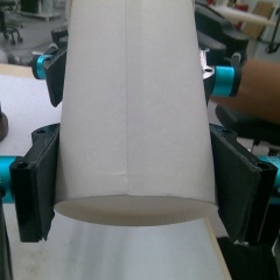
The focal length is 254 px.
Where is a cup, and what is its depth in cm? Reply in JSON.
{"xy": [135, 110], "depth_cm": 8.1}
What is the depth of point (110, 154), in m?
0.078
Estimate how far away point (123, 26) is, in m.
0.089
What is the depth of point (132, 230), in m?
0.219
